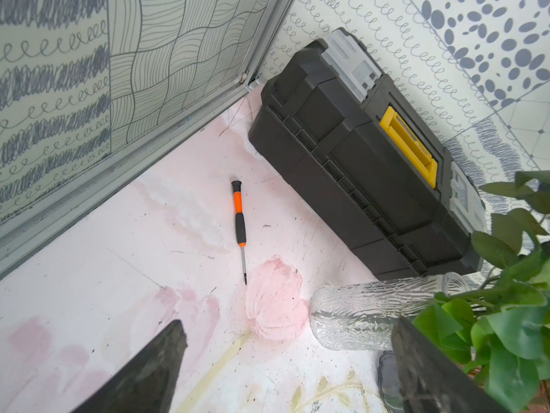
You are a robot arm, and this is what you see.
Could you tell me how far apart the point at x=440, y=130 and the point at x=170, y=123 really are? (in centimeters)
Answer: approx. 50.2 cm
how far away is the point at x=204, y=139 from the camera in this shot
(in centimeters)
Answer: approx. 37.7 cm
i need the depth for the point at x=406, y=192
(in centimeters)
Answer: approx. 30.7 cm
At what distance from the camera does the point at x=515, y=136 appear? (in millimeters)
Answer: approx. 375 mm
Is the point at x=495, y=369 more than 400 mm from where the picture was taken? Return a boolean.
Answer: false
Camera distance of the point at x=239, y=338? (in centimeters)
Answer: approx. 29.8 cm
